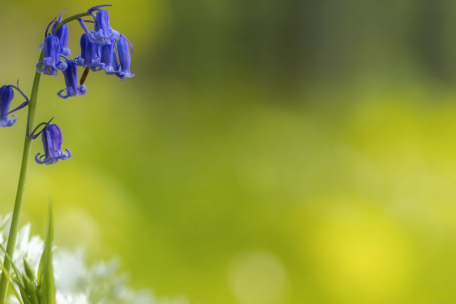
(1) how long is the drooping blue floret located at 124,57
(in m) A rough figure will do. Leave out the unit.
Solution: 0.02
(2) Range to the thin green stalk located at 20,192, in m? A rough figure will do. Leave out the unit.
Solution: 0.22
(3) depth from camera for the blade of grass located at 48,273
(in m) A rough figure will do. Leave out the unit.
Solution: 0.21
